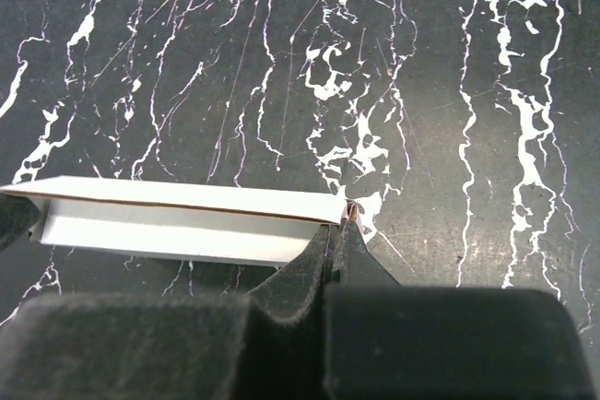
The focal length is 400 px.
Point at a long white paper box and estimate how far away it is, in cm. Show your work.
Location: (138, 217)
Endpoints: (165, 257), (170, 184)
Apparent size = √((170 - 165)² + (257 - 184)²) = 73 px
Actual size ≈ 3.1 cm
Depth = focal length · actual size / apparent size = 400 · 3.1 / 73 = 17.0 cm
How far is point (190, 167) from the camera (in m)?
0.254
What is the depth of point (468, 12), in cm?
27.1
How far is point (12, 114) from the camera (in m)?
0.275
